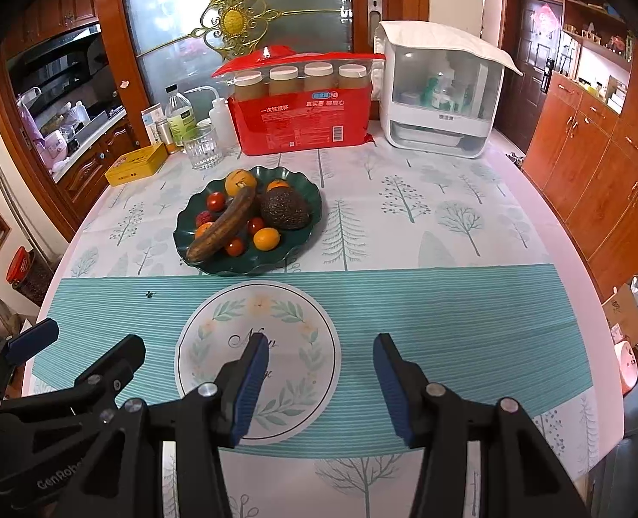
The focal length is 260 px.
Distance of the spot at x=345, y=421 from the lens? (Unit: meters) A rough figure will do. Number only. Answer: 0.23
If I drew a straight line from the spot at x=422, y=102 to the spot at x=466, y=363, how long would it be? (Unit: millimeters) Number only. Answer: 483
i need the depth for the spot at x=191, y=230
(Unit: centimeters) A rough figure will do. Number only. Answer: 39
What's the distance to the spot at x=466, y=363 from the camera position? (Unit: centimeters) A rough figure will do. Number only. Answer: 25
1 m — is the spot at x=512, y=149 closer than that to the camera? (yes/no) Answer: no
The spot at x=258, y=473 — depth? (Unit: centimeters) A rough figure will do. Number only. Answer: 20
